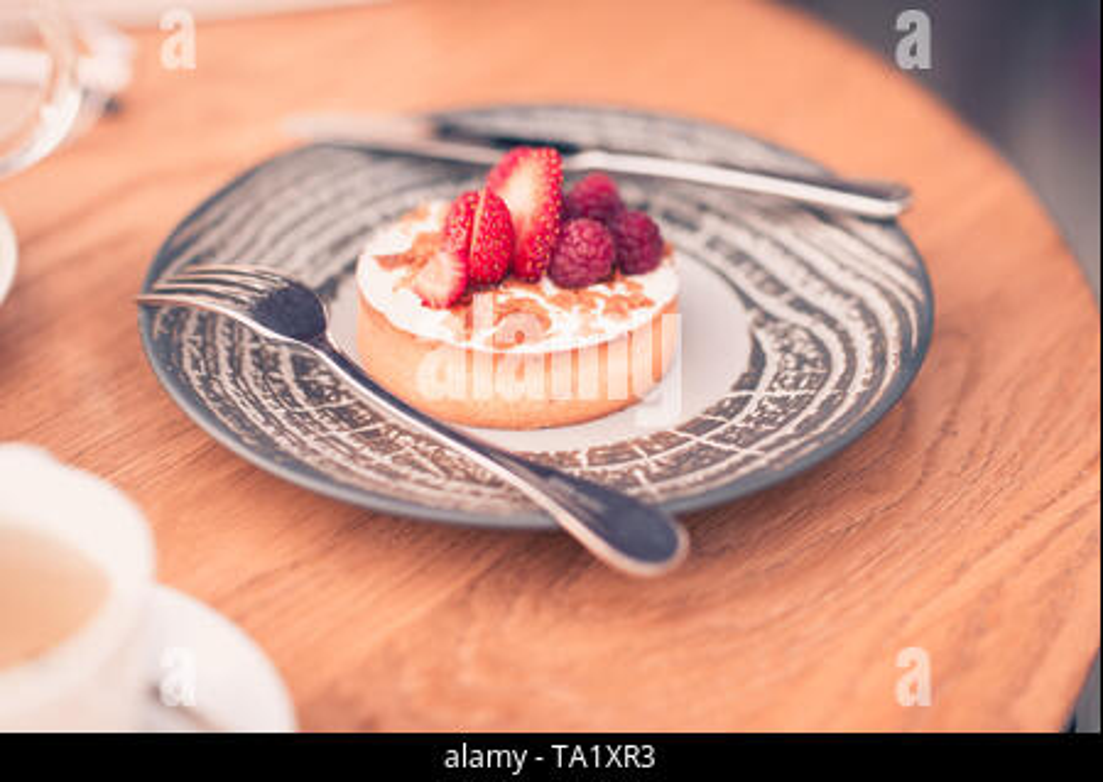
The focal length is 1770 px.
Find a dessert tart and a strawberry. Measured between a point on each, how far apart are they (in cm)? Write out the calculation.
Dessert tart: at (520, 300), depth ~ 48.2 cm
Strawberry: at (530, 204), depth ~ 48.3 cm
Offset across the image ~ 2.6 cm
Depth offset = 48.3 - 48.2 = 0.1 cm
Distance = sqrt(offset across the image**2 + depth offset**2) = sqrt(2.6**2 + 0.1**2) = 2.6 cm
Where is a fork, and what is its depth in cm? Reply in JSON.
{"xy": [535, 481], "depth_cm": 40.7}
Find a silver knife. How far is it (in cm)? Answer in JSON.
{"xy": [594, 160], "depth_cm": 55.9}
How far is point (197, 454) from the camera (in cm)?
44.9
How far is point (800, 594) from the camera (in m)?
0.41
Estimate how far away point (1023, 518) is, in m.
0.43
